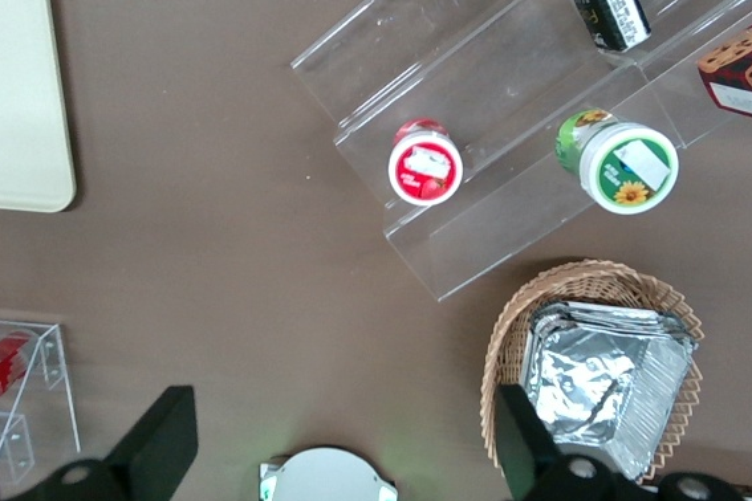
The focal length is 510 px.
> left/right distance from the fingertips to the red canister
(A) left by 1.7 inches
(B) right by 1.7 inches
B
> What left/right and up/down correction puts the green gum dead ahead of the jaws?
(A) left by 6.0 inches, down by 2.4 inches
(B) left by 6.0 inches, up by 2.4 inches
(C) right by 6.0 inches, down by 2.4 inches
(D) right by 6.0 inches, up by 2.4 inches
D
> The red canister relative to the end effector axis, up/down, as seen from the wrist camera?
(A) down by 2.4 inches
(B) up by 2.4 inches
B
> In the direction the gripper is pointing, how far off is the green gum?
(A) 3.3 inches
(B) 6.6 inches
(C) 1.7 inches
B
